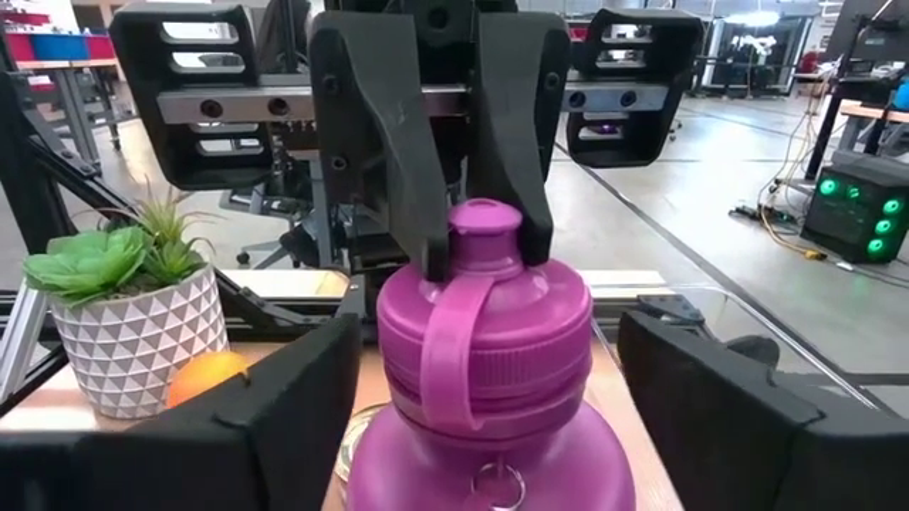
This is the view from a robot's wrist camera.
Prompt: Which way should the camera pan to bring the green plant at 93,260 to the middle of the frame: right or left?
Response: left

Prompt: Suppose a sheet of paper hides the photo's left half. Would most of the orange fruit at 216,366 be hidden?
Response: yes

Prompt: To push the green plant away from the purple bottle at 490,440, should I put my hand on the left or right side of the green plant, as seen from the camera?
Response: right

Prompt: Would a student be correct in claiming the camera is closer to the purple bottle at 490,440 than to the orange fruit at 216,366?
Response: yes

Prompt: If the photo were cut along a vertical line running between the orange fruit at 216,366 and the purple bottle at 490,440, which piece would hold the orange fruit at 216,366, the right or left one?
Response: left

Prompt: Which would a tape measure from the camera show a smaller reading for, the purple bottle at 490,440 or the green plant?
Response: the purple bottle

